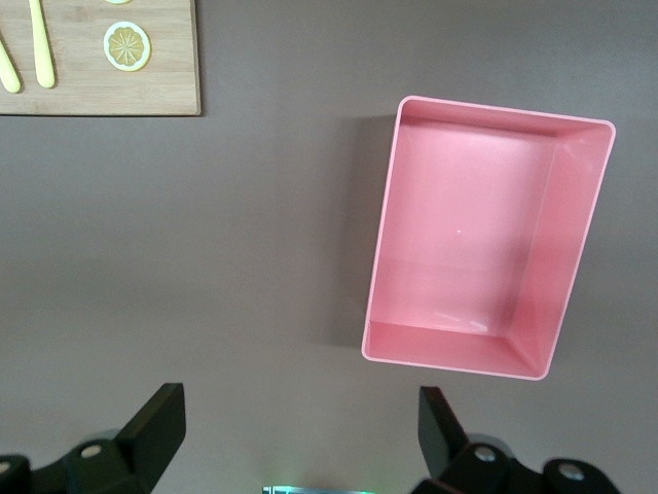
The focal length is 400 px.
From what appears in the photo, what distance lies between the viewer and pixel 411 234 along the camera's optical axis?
0.567 metres

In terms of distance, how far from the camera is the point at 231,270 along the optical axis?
0.589m

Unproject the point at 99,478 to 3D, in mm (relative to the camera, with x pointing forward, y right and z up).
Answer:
(94, -55, -55)

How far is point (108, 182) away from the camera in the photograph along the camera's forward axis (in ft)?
1.846

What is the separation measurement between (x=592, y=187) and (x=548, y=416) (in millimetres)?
383

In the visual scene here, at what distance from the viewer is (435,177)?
547mm

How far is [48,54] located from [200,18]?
200 millimetres

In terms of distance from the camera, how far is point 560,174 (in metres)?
0.519

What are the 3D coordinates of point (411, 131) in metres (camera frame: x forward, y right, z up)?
(0.534, 0.108, 0.158)

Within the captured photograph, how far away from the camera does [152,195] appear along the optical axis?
0.565 metres

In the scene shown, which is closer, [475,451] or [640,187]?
[475,451]

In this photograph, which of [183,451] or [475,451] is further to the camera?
[183,451]

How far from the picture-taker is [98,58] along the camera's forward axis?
509mm

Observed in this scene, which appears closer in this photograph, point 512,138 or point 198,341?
point 512,138

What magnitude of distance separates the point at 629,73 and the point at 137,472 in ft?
2.161

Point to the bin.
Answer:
[382, 237]

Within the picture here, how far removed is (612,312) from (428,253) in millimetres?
291

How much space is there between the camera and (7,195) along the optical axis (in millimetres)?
571
